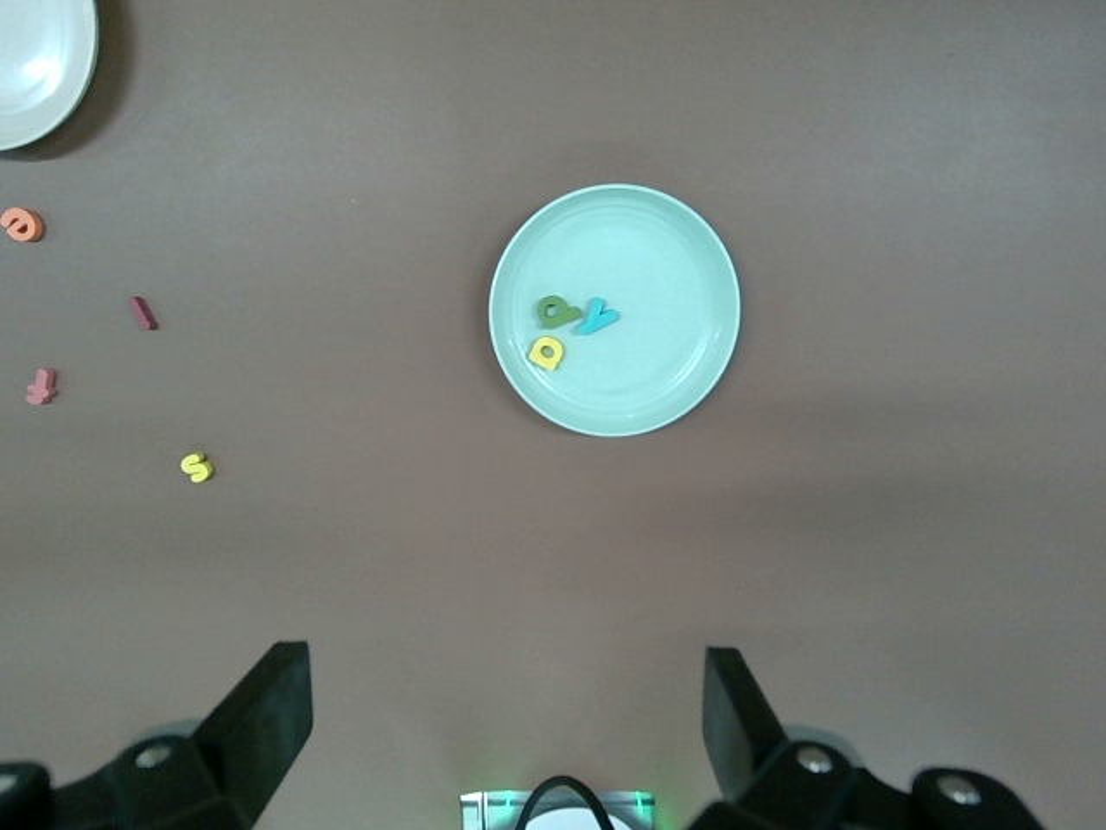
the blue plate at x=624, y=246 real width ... 19.8 centimetres
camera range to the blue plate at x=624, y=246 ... 53.6 centimetres
